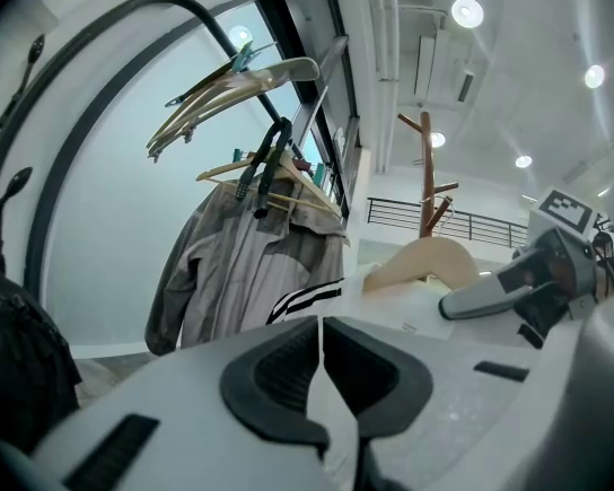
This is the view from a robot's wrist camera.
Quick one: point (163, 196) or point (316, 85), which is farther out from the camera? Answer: point (316, 85)
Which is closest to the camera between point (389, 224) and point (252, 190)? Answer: point (252, 190)
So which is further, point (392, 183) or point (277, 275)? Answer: point (392, 183)
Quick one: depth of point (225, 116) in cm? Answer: about 61.2 centimeters
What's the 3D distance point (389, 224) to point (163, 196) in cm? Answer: about 475.8 centimeters
